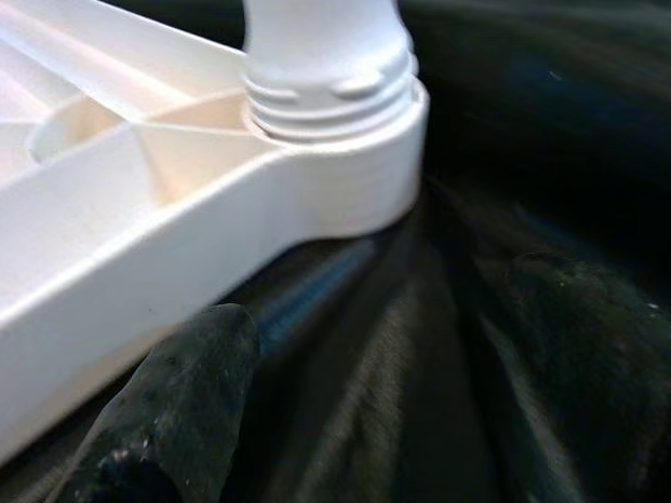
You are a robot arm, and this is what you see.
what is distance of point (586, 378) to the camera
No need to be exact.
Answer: ~0.07 metres
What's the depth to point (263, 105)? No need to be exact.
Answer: ~0.11 metres
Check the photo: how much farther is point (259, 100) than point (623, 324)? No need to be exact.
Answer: ~0.05 metres
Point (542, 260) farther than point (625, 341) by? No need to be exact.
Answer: ~0.03 metres
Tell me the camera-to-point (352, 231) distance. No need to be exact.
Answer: ~0.13 metres
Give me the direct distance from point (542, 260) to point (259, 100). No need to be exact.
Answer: ~0.08 metres
